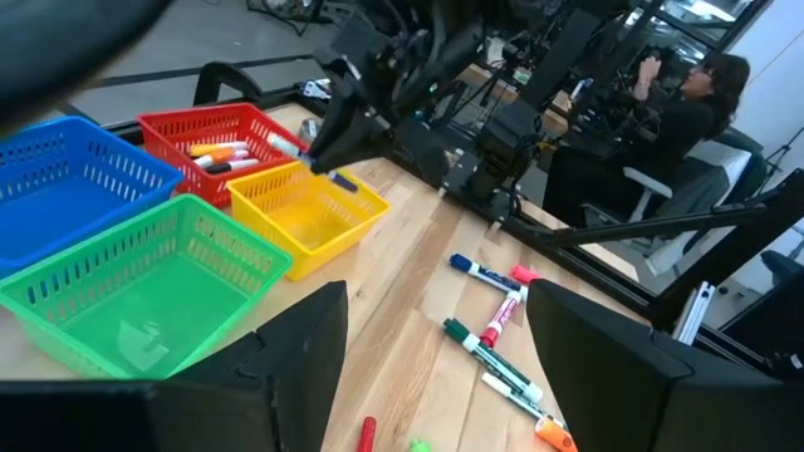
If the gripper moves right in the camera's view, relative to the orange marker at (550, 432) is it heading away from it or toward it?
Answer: toward it
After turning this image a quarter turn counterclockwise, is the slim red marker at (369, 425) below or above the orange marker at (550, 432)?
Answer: below
